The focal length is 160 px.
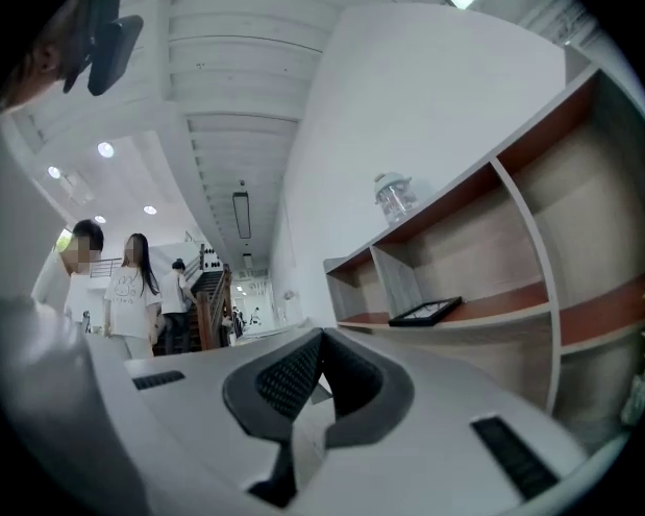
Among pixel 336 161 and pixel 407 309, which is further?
pixel 336 161

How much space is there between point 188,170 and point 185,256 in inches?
161.60

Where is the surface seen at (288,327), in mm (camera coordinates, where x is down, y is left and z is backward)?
(490, 240, -1034)

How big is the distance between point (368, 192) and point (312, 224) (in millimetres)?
613

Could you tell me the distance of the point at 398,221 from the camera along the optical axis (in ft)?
1.03

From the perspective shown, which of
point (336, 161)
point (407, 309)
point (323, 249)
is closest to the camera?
point (407, 309)

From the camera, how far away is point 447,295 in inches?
13.00

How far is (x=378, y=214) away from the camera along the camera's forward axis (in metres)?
0.52

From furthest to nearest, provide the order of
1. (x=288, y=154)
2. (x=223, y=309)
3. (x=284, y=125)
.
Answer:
(x=223, y=309) → (x=288, y=154) → (x=284, y=125)

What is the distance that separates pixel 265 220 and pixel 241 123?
184.1 centimetres

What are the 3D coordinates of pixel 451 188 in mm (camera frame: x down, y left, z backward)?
(-116, -217, -205)

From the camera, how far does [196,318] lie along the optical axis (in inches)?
110.70

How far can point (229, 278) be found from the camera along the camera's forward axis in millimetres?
3940

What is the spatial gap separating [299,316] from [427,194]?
1597 millimetres

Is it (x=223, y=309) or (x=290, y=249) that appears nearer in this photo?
(x=290, y=249)

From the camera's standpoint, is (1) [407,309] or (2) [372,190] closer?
(1) [407,309]

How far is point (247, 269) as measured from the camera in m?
4.37

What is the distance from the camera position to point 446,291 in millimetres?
332

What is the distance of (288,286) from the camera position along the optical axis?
2111mm

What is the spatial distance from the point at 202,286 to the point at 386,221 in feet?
18.10

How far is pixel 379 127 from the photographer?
44.2 cm

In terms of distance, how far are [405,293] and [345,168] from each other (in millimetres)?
603

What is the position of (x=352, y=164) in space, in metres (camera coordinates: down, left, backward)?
(-0.412, -0.133, -0.619)
